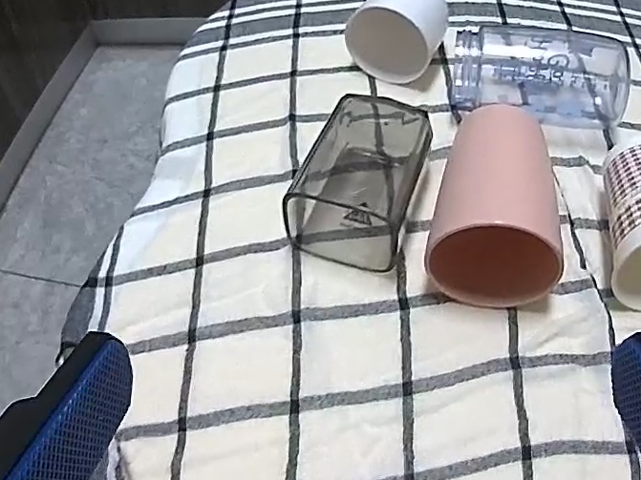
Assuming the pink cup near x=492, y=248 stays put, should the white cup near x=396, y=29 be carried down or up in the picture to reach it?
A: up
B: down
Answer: B
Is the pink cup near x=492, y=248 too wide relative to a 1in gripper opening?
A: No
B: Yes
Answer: B
